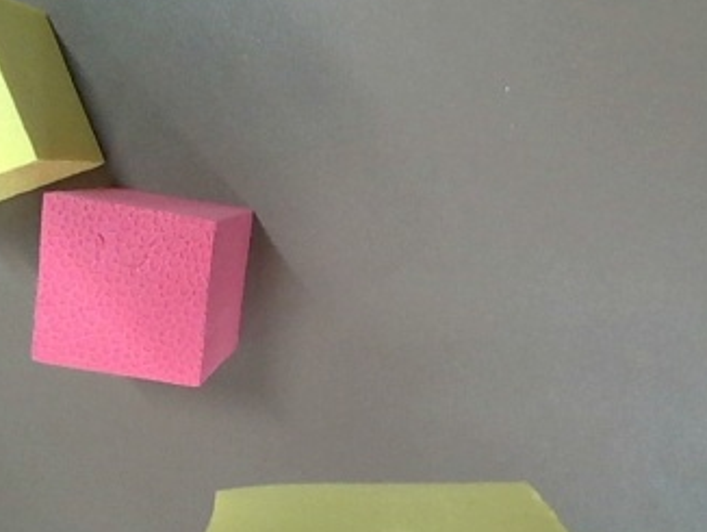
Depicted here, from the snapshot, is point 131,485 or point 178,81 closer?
point 178,81

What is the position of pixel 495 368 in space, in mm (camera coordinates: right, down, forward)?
(62, 44, 357)

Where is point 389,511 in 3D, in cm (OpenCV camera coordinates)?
(0.6, 4.2, 14.3)

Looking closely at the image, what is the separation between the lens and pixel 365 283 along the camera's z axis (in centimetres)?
35.6

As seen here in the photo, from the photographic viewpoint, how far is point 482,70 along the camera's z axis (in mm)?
342

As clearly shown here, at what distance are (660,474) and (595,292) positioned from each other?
0.09m

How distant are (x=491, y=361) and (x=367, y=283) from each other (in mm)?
63

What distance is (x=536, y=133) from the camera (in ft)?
1.12

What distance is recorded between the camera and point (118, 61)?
0.35m

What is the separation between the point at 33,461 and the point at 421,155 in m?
0.21

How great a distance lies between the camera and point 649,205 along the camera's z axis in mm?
343

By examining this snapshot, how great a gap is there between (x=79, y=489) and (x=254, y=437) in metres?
0.08

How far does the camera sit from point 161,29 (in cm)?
35.0

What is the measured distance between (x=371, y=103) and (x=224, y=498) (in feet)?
0.74

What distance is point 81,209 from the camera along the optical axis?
299 millimetres

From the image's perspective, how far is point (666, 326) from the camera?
1.144 ft

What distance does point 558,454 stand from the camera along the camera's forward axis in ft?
1.18

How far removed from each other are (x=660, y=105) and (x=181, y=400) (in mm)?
237

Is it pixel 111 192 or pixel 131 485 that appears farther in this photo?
pixel 131 485

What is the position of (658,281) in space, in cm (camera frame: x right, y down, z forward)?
(13.0, 0.6, 34.6)

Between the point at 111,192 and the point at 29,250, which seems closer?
the point at 111,192
